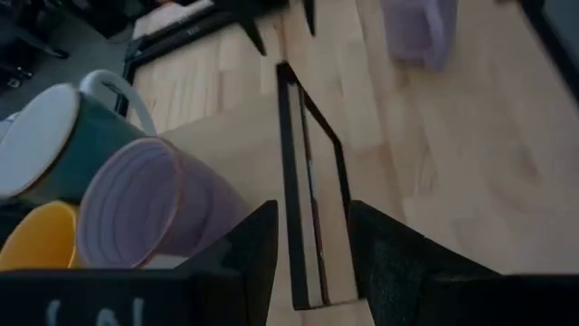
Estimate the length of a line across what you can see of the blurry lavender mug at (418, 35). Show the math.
Real size ≈ 8.4 cm
Endpoints: (386, 35), (453, 35)
Size in pixels = 453 - 386 = 67 px
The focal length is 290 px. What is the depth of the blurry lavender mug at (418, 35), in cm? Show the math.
Depth = focal length × real size / size in pixels = 290 × 8.4 / 67 = 36.4 cm
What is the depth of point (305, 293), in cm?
18.0
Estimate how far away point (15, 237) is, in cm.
21.4
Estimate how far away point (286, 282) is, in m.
0.224
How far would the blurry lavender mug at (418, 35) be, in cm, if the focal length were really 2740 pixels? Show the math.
Depth = focal length × real size / size in pixels = 2740 × 8.4 / 67 = 343.5 cm
